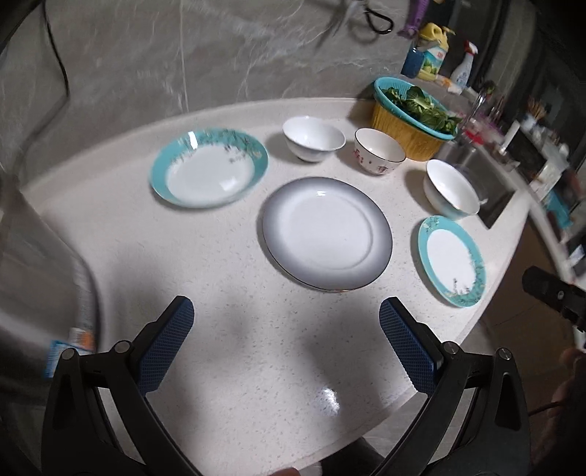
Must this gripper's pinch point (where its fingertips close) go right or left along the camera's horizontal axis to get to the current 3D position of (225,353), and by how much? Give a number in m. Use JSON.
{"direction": "left", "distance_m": 0.080}

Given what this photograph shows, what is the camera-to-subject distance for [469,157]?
91.8 cm

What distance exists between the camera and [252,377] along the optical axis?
0.820ft

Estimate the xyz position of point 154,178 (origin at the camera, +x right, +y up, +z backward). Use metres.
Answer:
(-0.249, 0.114, -0.367)

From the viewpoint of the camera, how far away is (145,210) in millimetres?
368

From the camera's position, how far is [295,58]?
40.5 centimetres

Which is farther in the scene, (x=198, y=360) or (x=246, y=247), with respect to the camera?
(x=246, y=247)

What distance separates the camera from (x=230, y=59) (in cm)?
35.2

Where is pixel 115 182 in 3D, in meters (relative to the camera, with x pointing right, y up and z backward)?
(-0.387, 0.128, -0.396)

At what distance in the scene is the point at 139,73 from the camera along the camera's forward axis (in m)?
0.279

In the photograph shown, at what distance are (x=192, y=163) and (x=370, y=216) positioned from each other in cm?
38.6

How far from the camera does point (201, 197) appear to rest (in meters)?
0.397

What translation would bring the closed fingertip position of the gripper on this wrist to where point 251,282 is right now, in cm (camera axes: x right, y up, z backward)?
(-5.0, -2.9, -19.3)

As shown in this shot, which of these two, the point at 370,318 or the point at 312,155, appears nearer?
the point at 370,318

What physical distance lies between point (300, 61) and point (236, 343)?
58.7cm

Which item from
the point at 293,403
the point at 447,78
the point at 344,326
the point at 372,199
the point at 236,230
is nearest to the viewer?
the point at 293,403

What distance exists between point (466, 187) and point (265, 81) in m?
0.570

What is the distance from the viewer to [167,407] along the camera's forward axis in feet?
0.674

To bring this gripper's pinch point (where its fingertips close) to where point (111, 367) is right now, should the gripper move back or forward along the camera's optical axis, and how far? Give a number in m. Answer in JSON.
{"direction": "back", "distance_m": 0.078}

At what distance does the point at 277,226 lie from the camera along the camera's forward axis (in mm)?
372

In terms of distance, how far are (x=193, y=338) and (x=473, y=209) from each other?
63.9 centimetres

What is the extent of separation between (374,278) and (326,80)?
0.512m

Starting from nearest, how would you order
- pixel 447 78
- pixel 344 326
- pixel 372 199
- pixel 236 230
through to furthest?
pixel 344 326 < pixel 236 230 < pixel 372 199 < pixel 447 78

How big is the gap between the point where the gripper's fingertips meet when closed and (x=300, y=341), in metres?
0.186

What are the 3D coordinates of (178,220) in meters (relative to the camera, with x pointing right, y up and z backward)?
(-0.188, 0.032, -0.365)

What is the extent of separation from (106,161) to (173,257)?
1.033ft
